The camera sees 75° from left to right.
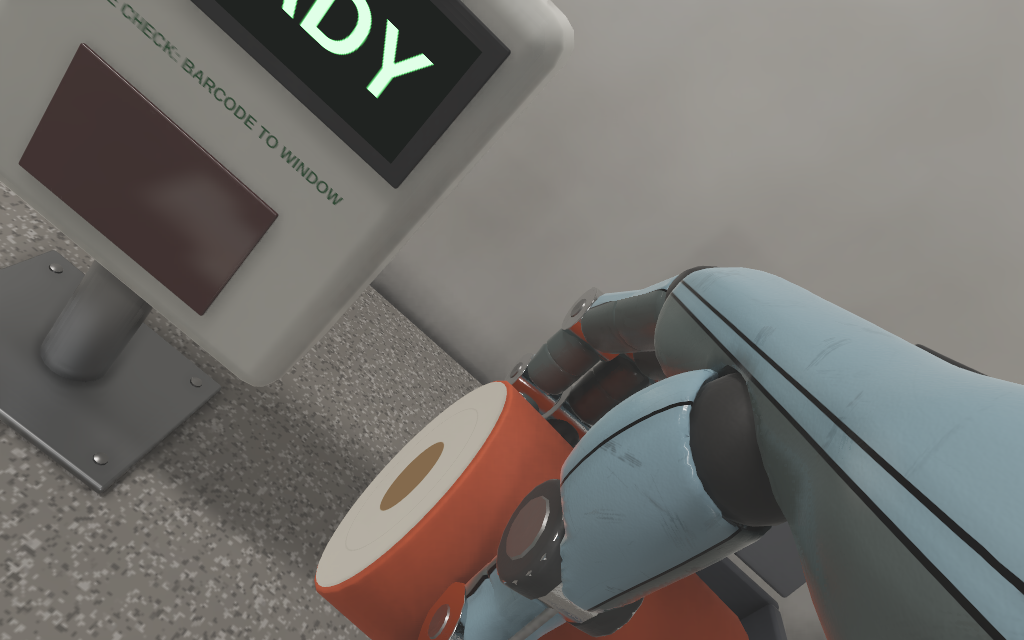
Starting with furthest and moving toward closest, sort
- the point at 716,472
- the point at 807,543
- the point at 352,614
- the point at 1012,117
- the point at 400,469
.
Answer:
the point at 1012,117 → the point at 400,469 → the point at 352,614 → the point at 716,472 → the point at 807,543

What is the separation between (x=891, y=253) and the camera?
0.529 metres

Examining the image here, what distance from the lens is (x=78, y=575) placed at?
0.279 m

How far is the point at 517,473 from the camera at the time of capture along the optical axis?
0.163m

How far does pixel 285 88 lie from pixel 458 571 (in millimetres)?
174

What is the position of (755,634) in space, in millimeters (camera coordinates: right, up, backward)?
(162, -210, -445)

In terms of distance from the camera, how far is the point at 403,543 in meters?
0.152

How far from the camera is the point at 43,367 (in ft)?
1.063

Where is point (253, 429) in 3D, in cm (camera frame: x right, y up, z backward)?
(-15.3, -6.5, -39.5)

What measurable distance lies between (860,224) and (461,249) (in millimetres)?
324

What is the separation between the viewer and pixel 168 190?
0.255 metres

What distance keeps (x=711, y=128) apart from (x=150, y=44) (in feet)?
1.309

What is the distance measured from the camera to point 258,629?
12.48 inches

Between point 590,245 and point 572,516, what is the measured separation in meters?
0.461

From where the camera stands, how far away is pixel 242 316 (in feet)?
0.898

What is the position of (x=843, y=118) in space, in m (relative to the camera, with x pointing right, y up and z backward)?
(0.247, 0.150, -0.497)

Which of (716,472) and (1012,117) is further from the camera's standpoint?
(1012,117)

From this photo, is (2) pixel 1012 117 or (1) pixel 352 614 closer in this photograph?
(1) pixel 352 614

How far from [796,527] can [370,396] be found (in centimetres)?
43.6

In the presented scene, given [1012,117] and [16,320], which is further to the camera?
[1012,117]

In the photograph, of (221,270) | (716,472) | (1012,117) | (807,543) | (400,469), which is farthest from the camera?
(1012,117)

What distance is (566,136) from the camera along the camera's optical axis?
0.534 m

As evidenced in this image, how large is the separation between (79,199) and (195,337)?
69mm
